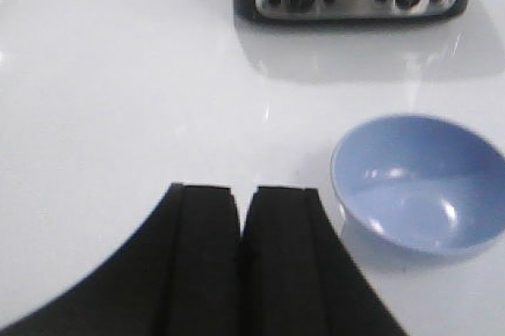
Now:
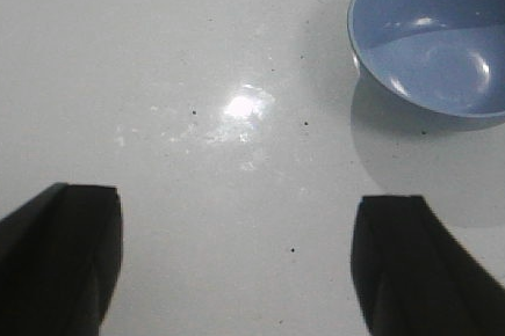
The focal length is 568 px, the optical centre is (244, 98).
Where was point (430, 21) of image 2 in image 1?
[401, 173]
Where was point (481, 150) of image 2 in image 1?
[456, 287]
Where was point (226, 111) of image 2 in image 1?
hidden
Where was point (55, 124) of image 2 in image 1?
[69, 263]
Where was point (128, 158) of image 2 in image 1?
hidden
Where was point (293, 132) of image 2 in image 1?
hidden
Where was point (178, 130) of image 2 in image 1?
hidden
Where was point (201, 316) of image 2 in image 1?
out of view
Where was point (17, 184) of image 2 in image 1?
hidden
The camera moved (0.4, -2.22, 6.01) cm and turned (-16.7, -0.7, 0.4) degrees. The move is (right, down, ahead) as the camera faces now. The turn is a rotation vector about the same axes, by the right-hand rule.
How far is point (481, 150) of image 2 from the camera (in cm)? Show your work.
In image 1: (456, 287)
Lens distortion: small
Corrected for the turn = (456, 287) rotated by (16.7, 0.7, -0.4) degrees = (454, 114)
Disparity in y = 114 - 150 = -36 px
Pixels from centre = 114 - 98 = 16 px
Depth = (focal length · move down - pixels from centre · move ahead) / disparity = (568 · (-2.22) - 16 · 6.01) / (-36) = (-1260.96 - 96.16) / (-36) = -1357.12 / (-36) = 37.7 cm
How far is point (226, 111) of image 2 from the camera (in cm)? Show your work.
In image 1: hidden, so can't triangulate
Depth by eye ≈ 39.3 cm
